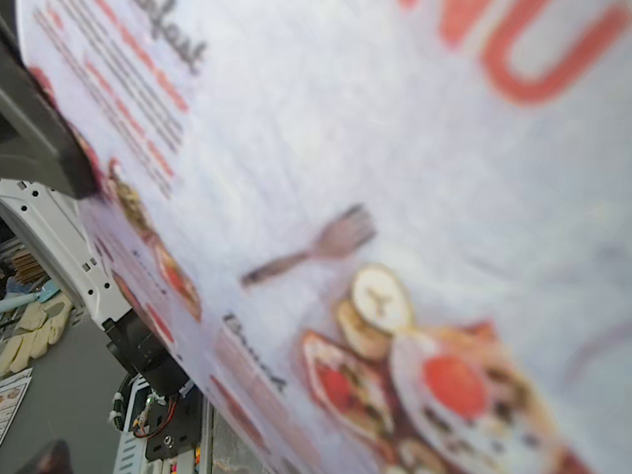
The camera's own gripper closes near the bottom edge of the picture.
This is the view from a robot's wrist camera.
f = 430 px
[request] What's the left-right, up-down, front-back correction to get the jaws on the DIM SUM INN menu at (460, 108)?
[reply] 1.8 cm right, 7.9 cm up and 2.2 cm back
